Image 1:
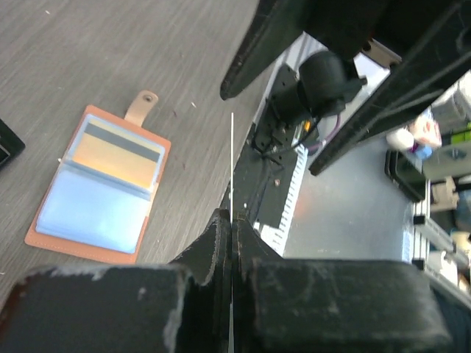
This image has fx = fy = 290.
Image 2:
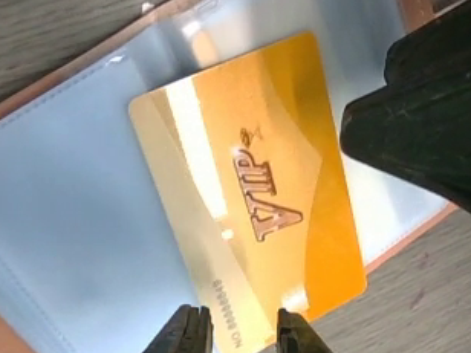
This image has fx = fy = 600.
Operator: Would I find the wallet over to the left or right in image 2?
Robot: left
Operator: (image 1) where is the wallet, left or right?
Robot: left
